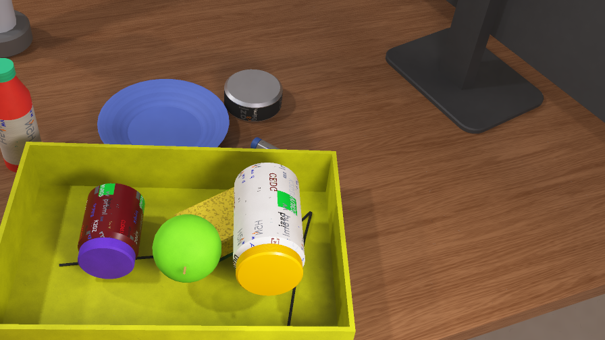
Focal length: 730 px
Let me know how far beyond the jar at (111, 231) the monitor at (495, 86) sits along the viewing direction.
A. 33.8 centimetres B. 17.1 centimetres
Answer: A. 33.8 centimetres
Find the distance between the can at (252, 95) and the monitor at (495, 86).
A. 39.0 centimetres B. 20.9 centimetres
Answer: A. 39.0 centimetres
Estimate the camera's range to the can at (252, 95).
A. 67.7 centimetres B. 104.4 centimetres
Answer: B. 104.4 centimetres
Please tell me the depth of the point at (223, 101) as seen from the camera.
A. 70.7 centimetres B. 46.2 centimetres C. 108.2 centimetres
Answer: C. 108.2 centimetres
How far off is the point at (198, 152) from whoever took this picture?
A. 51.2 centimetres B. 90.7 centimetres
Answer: B. 90.7 centimetres
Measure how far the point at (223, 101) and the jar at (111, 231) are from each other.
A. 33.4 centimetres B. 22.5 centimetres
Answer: A. 33.4 centimetres
